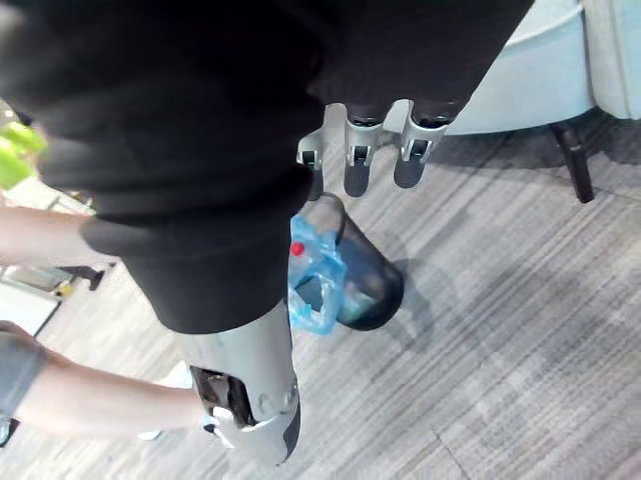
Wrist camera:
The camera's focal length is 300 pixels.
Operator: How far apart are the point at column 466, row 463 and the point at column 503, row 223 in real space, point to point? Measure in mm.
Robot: Looks like 385 millimeters.
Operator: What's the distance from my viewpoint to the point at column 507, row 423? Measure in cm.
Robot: Close to 42.5 centimeters.
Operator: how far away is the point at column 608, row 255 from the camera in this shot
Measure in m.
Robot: That's 0.431 meters.
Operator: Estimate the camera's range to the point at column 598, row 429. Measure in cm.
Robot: It's 36.9 centimeters away.
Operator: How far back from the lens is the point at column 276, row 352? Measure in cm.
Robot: Looks like 6.9 centimeters.
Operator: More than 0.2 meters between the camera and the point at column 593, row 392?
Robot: Yes.
